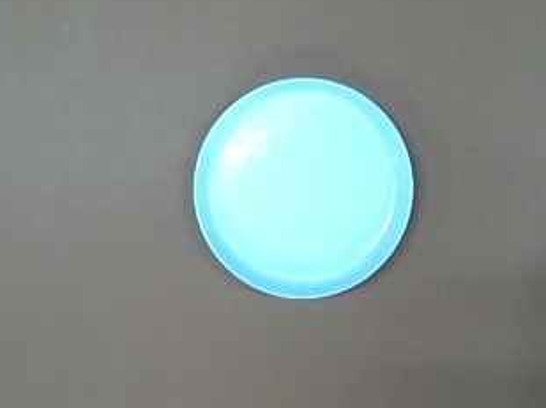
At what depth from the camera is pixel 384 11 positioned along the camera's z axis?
59.4 centimetres

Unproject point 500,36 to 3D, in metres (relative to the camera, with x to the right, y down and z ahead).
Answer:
(0.189, -0.138, 0.585)

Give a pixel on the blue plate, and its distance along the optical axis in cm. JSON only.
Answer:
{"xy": [306, 191], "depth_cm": 59.5}

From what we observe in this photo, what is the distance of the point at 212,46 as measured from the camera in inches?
23.90

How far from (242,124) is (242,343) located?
0.19m

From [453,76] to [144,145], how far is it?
272 millimetres

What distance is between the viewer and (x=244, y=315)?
0.61 meters

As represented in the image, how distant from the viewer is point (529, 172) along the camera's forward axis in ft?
1.92

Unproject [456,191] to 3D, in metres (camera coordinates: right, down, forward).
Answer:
(0.157, -0.010, 0.590)

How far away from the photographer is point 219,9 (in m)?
0.61

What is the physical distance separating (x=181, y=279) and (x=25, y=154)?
0.18 metres

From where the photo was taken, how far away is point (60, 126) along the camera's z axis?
0.62 metres

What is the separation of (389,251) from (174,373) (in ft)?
0.73

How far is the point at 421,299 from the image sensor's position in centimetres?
59.4

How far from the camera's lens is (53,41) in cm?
61.9
